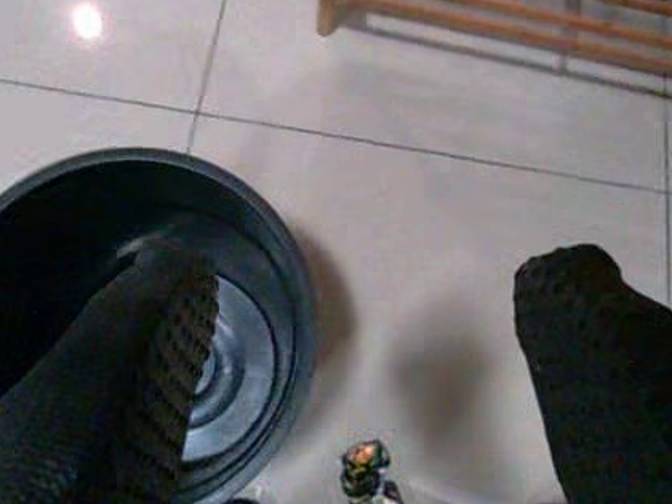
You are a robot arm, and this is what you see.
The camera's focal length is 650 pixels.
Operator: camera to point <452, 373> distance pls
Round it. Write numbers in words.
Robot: Sixty-nine centimetres
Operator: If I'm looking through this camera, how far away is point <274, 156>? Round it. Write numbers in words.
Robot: Seventy-four centimetres
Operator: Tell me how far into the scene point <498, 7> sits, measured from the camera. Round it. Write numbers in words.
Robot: Seventy-four centimetres
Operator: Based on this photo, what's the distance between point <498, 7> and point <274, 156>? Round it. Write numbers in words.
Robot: Thirty-one centimetres
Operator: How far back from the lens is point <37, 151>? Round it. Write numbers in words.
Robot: Seventy-two centimetres
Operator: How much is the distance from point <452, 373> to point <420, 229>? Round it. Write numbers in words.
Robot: Sixteen centimetres
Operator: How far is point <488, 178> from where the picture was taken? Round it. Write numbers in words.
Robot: Seventy-five centimetres
